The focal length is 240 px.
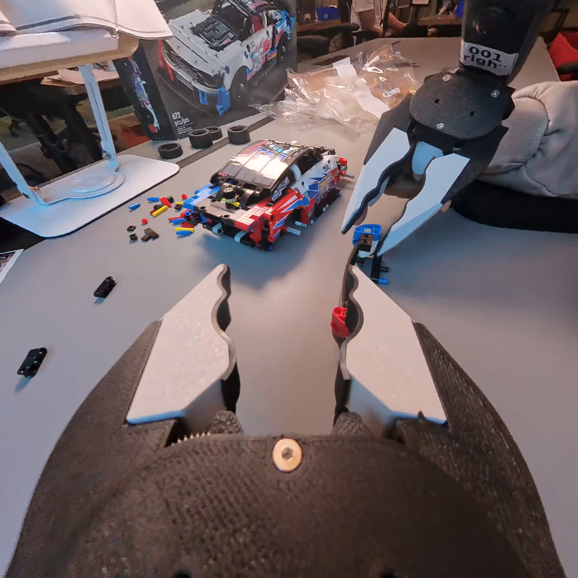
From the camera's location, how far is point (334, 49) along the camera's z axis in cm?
235.1

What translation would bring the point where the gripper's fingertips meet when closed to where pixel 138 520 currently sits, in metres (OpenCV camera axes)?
(-0.026, 0.054, -0.111)

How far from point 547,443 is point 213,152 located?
1.851 feet

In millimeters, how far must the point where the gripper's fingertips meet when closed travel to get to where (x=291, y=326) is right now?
70

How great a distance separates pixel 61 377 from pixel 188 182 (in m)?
0.313

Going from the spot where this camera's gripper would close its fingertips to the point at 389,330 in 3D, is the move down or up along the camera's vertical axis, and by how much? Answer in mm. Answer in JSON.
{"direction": "down", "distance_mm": 29}

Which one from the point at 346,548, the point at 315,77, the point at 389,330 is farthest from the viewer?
the point at 315,77

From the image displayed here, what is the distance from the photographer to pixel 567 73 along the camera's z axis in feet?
2.169

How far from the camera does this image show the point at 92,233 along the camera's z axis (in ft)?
1.003

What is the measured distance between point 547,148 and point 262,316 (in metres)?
0.329

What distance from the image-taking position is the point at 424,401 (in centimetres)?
6.5

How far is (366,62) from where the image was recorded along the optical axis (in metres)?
0.553

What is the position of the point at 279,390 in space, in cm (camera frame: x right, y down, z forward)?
(-0.7, 7.1, 17.1)

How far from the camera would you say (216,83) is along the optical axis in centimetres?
51.8

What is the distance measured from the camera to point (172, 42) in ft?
1.419

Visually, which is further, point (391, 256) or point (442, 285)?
point (391, 256)

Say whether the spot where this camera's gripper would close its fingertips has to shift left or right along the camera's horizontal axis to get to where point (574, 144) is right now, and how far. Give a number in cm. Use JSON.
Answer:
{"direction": "right", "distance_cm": 27.9}

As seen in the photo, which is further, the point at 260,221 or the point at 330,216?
the point at 330,216

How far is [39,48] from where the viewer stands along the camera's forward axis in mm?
249

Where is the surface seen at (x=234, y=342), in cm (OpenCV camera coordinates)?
(-4.5, 4.4, 19.8)

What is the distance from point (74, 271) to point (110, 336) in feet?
0.375

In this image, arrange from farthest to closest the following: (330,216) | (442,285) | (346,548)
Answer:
(330,216)
(442,285)
(346,548)

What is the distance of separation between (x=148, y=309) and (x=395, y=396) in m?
0.223

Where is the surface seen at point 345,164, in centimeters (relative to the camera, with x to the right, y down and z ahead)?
(8.2, -18.2, 35.3)

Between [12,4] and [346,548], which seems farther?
[12,4]

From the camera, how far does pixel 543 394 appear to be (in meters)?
0.161

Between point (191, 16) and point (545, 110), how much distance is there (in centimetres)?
56.4
